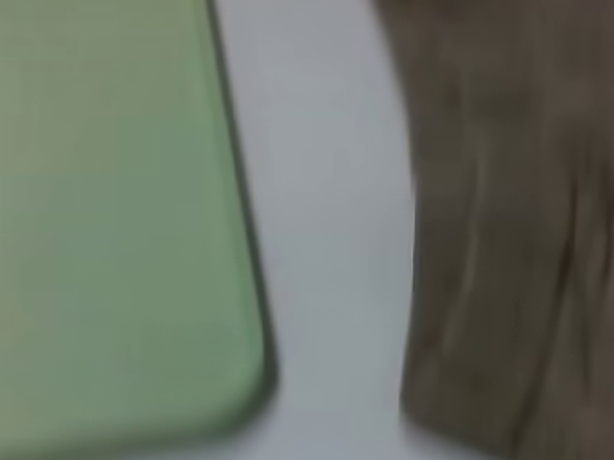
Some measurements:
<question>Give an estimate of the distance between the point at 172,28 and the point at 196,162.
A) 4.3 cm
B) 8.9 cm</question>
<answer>B)</answer>
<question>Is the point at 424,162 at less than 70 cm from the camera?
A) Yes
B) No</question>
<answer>A)</answer>
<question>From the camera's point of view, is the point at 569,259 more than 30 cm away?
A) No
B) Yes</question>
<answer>B)</answer>
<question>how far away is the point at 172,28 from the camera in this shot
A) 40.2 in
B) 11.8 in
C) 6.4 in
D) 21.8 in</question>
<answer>D)</answer>
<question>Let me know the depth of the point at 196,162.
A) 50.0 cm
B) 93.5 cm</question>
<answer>A)</answer>
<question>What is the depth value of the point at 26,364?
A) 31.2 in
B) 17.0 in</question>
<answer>B)</answer>
